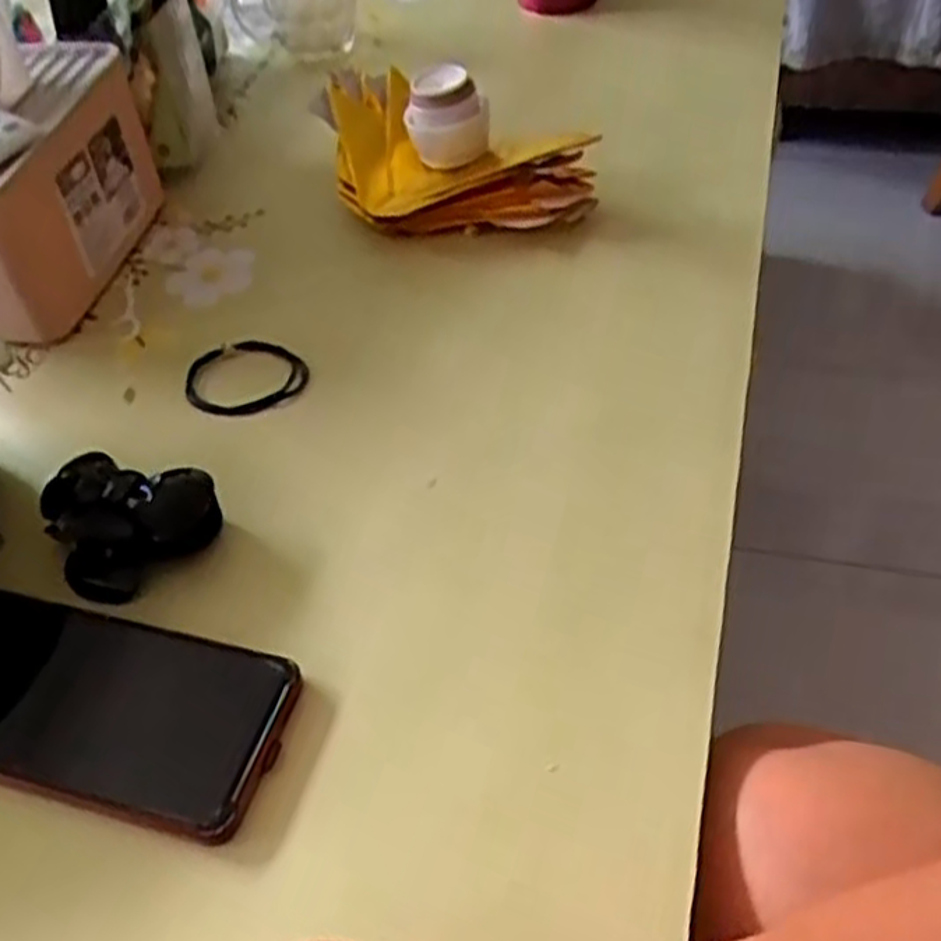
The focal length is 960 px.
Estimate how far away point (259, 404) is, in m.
0.52
